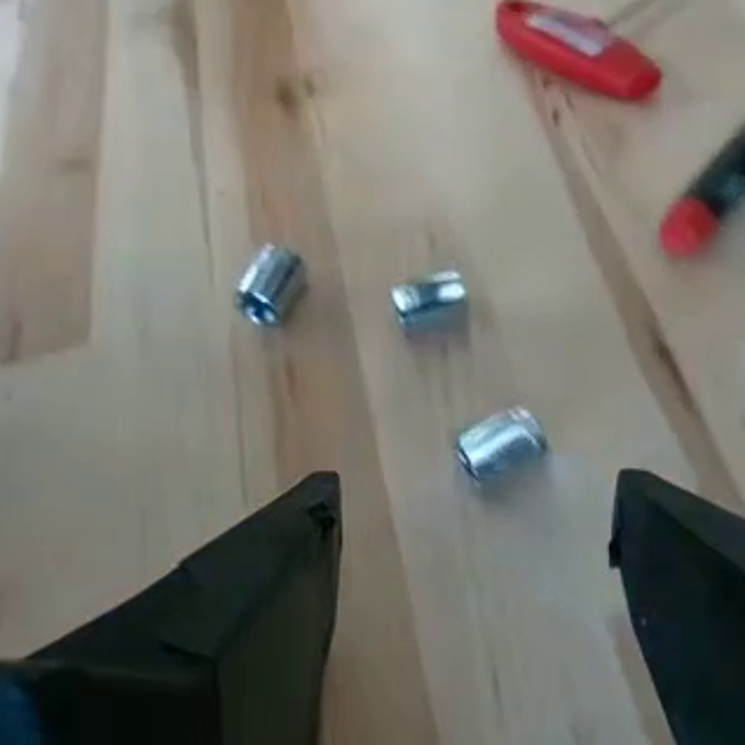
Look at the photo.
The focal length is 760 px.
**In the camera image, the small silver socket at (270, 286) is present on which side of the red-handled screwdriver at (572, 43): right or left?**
left

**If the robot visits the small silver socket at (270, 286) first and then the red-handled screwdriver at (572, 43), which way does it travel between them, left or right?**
right

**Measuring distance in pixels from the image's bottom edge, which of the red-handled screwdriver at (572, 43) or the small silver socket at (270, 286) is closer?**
the small silver socket

